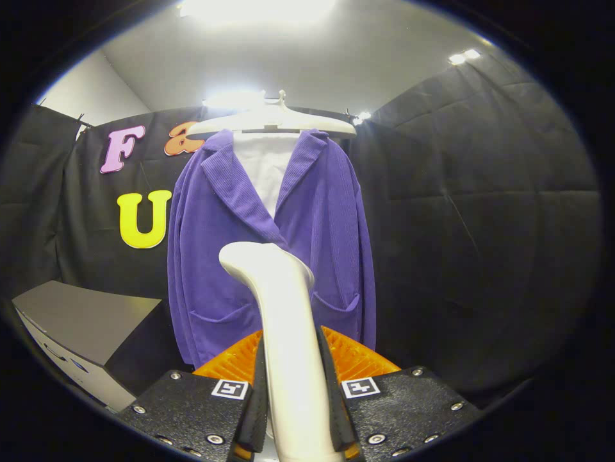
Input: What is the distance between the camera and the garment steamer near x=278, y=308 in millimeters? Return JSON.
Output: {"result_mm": 119}
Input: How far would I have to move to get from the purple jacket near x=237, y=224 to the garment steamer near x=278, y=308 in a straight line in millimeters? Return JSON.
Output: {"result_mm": 255}
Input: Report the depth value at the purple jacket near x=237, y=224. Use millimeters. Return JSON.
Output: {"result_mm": 343}
